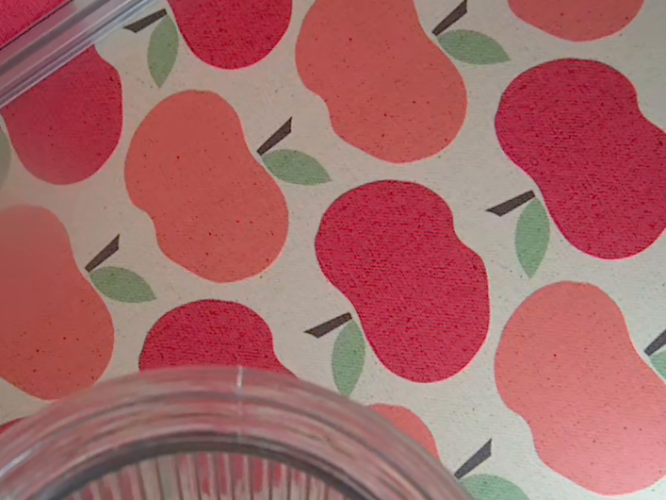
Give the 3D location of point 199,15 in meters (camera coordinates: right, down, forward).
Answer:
(-0.141, -0.225, 0.642)

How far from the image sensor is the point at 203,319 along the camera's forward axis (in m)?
0.605

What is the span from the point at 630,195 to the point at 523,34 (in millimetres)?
176

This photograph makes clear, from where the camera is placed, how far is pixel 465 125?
0.660m

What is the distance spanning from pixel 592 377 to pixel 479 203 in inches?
7.19

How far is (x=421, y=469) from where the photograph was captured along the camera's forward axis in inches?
3.11

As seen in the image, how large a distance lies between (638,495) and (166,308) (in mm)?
464

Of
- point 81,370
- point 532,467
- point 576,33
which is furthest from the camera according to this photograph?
point 576,33

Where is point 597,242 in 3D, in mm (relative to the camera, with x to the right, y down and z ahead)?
(238, -5, 661)

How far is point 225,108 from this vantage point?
634 millimetres

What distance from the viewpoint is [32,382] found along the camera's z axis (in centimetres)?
57.5

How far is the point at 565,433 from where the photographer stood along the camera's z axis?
63.9cm

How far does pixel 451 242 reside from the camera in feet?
2.114

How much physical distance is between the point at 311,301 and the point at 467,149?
0.205 metres

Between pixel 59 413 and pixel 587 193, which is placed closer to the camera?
pixel 59 413

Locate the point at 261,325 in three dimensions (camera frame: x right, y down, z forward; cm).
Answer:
(-7.4, 6.9, 61.2)

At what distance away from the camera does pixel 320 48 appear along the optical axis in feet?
2.143

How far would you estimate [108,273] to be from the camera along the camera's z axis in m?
0.598

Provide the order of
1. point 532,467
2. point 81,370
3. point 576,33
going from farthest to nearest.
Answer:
point 576,33
point 532,467
point 81,370

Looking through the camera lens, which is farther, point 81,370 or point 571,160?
point 571,160

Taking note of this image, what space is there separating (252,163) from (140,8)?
0.192m

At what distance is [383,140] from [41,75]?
35.1 centimetres

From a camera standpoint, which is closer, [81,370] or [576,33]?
[81,370]
